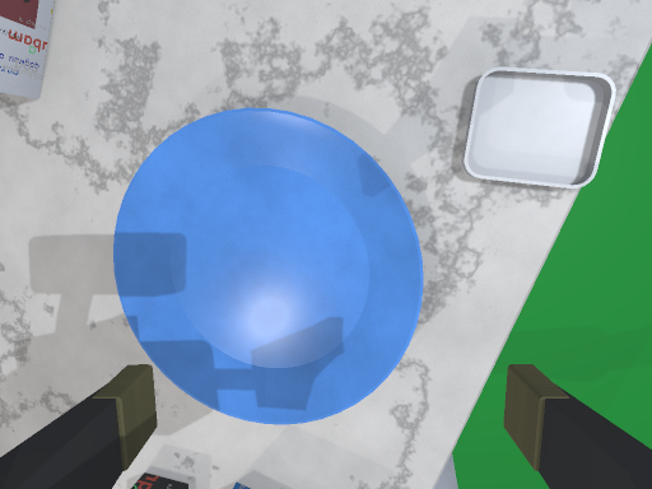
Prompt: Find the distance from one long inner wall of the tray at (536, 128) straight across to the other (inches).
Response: 2.1

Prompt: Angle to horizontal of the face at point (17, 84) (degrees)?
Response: 90

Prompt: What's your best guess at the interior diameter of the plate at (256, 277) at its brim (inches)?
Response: 7.5

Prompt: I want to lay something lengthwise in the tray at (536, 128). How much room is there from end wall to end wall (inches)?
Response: 2.4

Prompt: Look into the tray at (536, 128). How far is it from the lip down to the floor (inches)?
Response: 0.3

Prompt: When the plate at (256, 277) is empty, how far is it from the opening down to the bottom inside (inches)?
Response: 0.6

